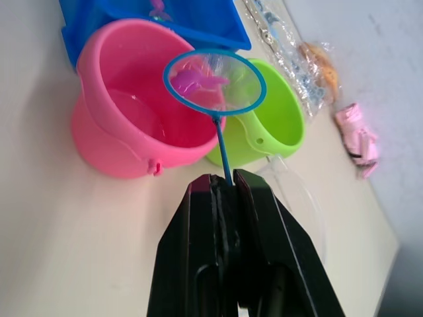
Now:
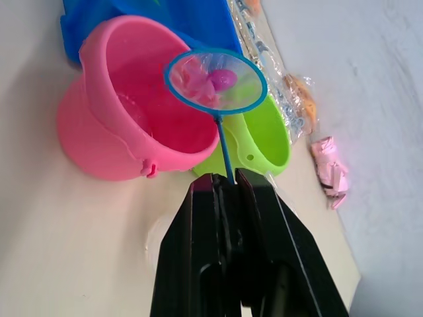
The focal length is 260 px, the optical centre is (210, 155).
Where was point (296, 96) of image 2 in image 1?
[313, 64]
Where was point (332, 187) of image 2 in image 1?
[361, 155]
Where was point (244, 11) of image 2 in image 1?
out of view
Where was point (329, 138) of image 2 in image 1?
[354, 105]
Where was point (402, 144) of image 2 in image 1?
out of view
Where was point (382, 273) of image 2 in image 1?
out of view
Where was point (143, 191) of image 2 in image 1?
[160, 184]
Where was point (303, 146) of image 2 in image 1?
[325, 116]
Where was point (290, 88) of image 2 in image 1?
[306, 58]
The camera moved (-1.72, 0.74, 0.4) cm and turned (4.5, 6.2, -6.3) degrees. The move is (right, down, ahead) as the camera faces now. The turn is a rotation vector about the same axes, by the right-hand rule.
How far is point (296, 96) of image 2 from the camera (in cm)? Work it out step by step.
In image 1: (313, 64)
Lens distortion: small
Corrected for the turn = (313, 64) rotated by (-4.5, -6.2, 6.3) degrees = (287, 99)
Disparity in x = 287 − 296 = -9 px, too small to triangulate
Depth by eye ≈ 63.0 cm
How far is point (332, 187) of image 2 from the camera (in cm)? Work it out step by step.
In image 1: (361, 155)
Lens distortion: small
Corrected for the turn = (361, 155) rotated by (-4.5, -6.2, 6.3) degrees = (324, 189)
Disparity in x = 324 − 332 = -8 px, too small to triangulate
Depth by eye ≈ 65.1 cm
